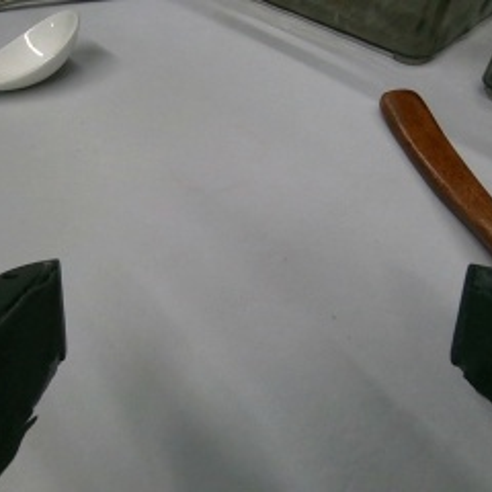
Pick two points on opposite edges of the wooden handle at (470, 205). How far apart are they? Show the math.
True size ≈ 1.2 cm
Opposite edges: (458, 215), (487, 192)
Size in the image = √((487 − 458)² + (215 − 192)²) = 37 px
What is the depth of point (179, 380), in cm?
12.5
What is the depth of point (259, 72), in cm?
21.0
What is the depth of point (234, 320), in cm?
13.4
